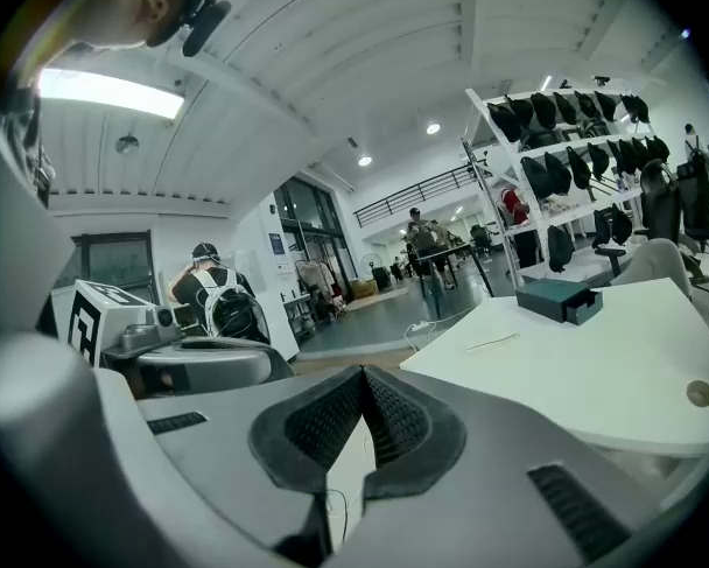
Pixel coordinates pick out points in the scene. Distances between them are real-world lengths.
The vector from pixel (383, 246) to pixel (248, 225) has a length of 4.50 m.
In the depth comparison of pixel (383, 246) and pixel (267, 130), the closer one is pixel (267, 130).
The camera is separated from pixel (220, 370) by 0.11 m.
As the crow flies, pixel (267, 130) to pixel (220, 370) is 2.35 m.
